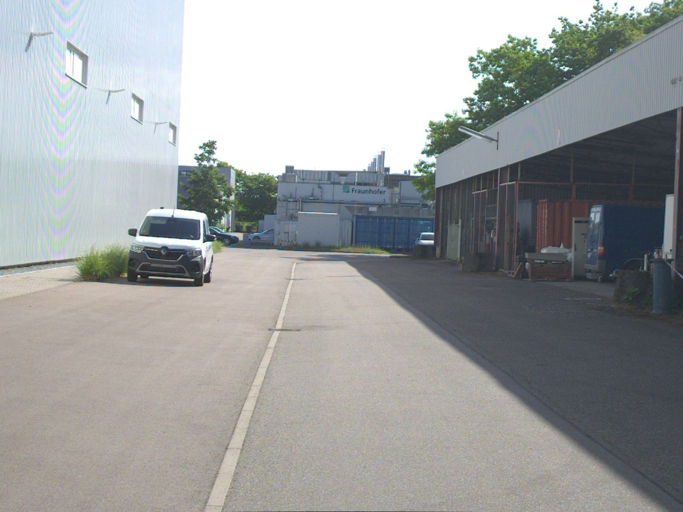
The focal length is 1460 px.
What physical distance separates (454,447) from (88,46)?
36521 millimetres

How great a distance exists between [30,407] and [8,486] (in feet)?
10.7

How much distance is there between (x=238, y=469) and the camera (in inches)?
368

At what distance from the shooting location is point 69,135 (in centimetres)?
4150

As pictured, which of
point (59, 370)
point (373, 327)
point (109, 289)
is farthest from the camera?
point (109, 289)

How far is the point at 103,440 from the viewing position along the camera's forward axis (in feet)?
32.9

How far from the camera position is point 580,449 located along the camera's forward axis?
1022cm

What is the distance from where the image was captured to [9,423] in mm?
10561

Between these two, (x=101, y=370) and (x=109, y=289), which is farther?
(x=109, y=289)

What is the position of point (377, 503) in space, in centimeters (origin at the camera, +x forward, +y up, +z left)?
(819, -138, -20)

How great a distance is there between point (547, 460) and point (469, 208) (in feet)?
208

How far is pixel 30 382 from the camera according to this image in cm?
1311

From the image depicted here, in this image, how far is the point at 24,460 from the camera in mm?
8999

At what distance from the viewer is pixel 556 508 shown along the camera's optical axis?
26.8 ft

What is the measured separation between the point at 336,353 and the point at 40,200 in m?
21.3

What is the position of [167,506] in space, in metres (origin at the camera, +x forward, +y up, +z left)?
(7.98, -1.36, 0.95)

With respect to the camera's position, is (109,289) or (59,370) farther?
(109,289)

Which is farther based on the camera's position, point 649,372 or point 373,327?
point 373,327

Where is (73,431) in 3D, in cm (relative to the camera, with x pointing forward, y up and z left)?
(1034, -123, 190)

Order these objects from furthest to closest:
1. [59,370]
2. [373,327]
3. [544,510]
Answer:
[373,327]
[59,370]
[544,510]

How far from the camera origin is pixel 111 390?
12.9 m

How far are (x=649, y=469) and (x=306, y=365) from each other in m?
7.37

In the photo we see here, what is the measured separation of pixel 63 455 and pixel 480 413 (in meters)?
4.07
